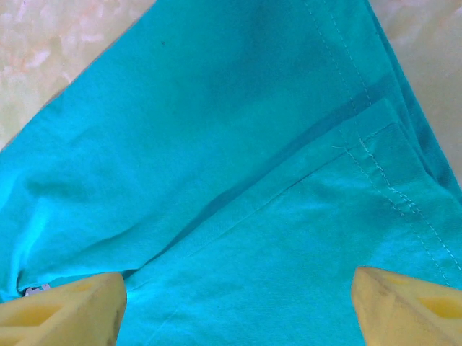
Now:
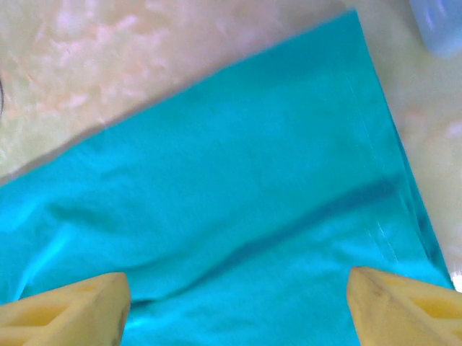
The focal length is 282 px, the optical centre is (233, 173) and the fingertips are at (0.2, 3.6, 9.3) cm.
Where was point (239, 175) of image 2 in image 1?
[203, 117]
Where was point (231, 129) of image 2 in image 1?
[186, 62]
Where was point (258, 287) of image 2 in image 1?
[235, 243]
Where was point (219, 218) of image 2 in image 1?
[188, 171]
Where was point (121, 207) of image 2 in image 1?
[92, 175]
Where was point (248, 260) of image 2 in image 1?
[223, 214]
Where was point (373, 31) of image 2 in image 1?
out of view
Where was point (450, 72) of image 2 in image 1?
out of view
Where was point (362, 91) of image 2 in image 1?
out of view
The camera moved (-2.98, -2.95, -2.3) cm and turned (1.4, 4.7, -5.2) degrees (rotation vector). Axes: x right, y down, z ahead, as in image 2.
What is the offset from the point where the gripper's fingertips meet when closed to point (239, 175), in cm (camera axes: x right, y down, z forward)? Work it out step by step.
Same point in image 1: (203, 117)
Lens distortion: small
With the camera's turn undone = (203, 117) rotated by (-1.4, -4.7, 5.2) degrees = (185, 120)
Disparity in y = 120 − 175 = -55 px
Pixels from centre = 120 − 173 = -53 px
Depth = (focal length × move down − pixels from centre × move ahead) ÷ disparity = (282 × (-2.95) − (-53) × (-2.3)) ÷ (-55) = (-831.9 − 121.9) ÷ (-55) = -953.8 ÷ (-55) = 17.3 cm
Right of the camera = (x − centre x) × depth ÷ focal length = (239 − 233) × 17.3 ÷ 282 = 0.4 cm
Down from the camera = (y − centre y) × depth ÷ focal length = (175 − 173) × 17.3 ÷ 282 = 0.1 cm
Offset = (right, down, depth) − fingertips = (0.4, 0.1, 17.3) − (0.2, 3.6, 9.3) = (0.2, -3.5, 8.0) cm
Between the fingers? no
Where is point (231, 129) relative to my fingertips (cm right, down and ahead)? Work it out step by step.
Same point in image 1: (186, 62)
Lens distortion: small
With the camera's turn undone = (186, 62) rotated by (-1.4, -4.7, 5.2) degrees = (173, 63)
Disparity in y = 63 − 129 = -66 px
Pixels from centre = 63 − 173 = -110 px
Depth = (focal length × move down − pixels from centre × move ahead) ÷ disparity = (282 × (-2.95) − (-110) × (-2.3)) ÷ (-66) = (-831.9 − 253) ÷ (-66) = -1084.9 ÷ (-66) = 16.4 cm
Right of the camera = (x − centre x) × depth ÷ focal length = (231 − 233) × 16.4 ÷ 282 = -0.1 cm
Down from the camera = (y − centre y) × depth ÷ focal length = (129 − 173) × 16.4 ÷ 282 = -2.6 cm
Offset = (right, down, depth) − fingertips = (-0.1, -2.6, 16.4) − (0.2, 3.6, 9.3) = (-0.3, -6.2, 7.1) cm
Between the fingers? no
